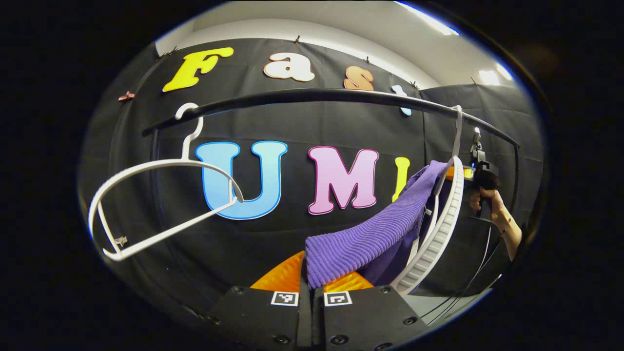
Q1. How far does the camera sit from the black rail @ x=312, y=95? Reply in plain English.
A1. 14.9 centimeters, roughly.

Q2. How far does the camera sit from the surface at x=300, y=157? Reply in plain English.
A2. 56.9 centimeters, roughly.

Q3. How far does the camera sit from the surface at x=223, y=147? Reply in plain English.
A3. 46.8 centimeters, roughly.

Q4. How far does the camera sit from the surface at x=234, y=79? Reply in plain English.
A4. 46.2 centimeters, roughly.

Q5. How far does the camera sit from the surface at x=339, y=146? Reply in plain English.
A5. 62.9 centimeters, roughly.

Q6. How far does the camera sit from the surface at x=296, y=108? Reply in plain English.
A6. 56.1 centimeters, roughly.

Q7. What distance separates the surface at x=258, y=128 from the camera? Reply in plain English.
A7. 51.4 centimeters or so.

